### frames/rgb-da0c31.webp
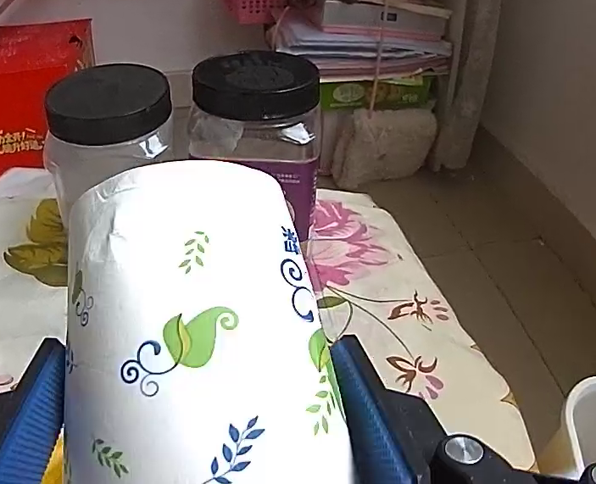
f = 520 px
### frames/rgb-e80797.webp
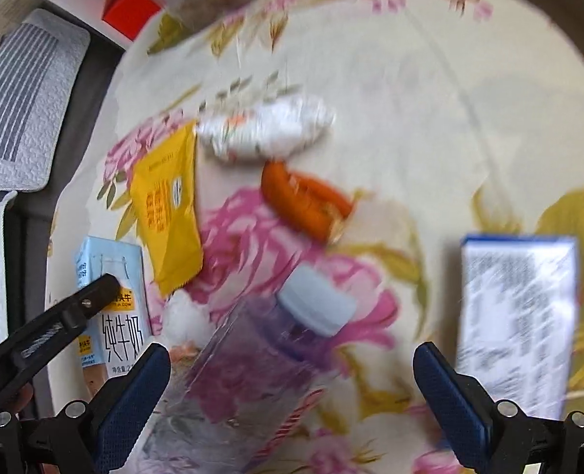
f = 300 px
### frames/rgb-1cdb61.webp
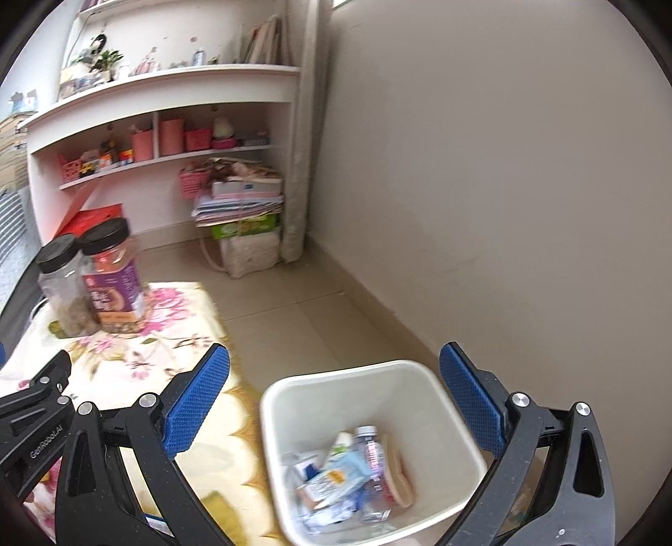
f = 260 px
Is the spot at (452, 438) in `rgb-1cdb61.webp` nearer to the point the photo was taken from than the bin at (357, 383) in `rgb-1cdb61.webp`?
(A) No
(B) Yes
(B)

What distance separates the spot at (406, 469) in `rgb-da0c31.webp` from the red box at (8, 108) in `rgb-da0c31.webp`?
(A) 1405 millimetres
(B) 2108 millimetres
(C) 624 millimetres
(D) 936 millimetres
(D)

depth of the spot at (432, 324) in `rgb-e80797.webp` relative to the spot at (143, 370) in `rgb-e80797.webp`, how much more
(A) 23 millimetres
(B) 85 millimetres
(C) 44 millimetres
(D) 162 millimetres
(C)

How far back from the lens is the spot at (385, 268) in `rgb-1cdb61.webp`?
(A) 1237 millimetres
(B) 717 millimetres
(B)

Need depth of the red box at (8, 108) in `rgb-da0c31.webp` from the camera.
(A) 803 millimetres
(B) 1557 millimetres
(A)

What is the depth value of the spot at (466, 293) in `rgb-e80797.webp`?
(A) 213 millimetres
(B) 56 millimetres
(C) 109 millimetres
(C)

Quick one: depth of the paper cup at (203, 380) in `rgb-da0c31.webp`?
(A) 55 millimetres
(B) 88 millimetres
(B)

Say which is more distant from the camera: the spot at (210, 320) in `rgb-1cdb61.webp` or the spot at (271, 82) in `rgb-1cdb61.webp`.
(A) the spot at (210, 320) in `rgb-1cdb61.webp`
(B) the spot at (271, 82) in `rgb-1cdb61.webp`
(B)

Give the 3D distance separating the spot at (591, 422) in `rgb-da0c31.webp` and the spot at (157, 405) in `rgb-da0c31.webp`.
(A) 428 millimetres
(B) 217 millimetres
(A)

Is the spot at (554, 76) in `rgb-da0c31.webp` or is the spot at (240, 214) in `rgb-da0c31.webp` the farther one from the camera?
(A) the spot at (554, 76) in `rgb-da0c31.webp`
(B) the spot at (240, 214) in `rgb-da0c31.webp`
(A)

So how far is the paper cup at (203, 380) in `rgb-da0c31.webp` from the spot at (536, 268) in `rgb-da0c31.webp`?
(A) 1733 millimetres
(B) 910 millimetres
(B)

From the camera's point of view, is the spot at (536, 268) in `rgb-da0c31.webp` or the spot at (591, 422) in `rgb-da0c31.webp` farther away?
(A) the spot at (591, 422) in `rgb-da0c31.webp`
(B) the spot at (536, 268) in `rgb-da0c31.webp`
(B)

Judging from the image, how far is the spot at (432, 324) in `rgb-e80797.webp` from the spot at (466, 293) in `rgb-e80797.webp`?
26 millimetres.

